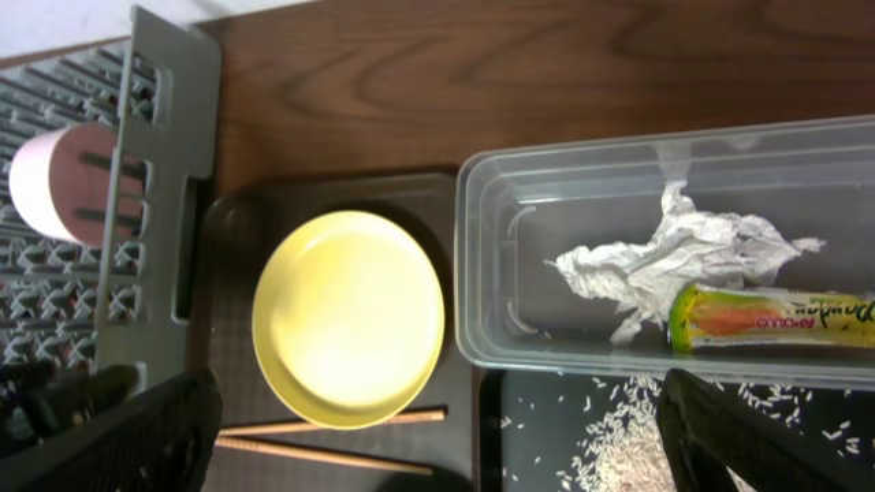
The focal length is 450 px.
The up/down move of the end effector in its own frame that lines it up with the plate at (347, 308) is 15.0 centimeters down.
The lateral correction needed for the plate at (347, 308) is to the left.
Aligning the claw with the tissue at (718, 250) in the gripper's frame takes 19.0 centimeters to the right and 5.6 centimeters down.
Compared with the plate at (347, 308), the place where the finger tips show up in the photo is lower.
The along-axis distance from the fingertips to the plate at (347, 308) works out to 27.1 centimeters.
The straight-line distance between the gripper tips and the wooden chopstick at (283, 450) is 37.2 centimeters.
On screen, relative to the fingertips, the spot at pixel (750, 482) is lower.
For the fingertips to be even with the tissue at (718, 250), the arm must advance 19.7 centimeters.
